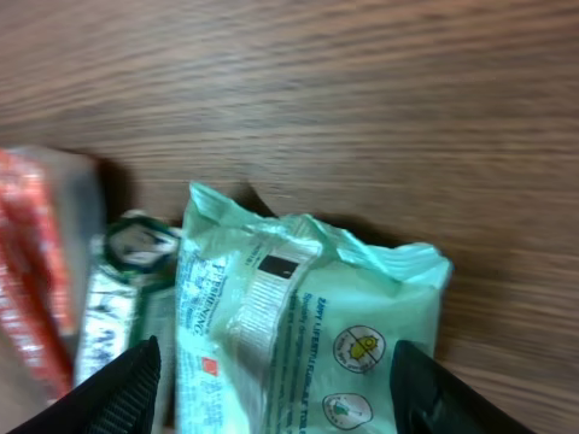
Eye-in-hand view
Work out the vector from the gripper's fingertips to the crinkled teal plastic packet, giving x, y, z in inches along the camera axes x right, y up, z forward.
(0.3, 0.6, 0.1)

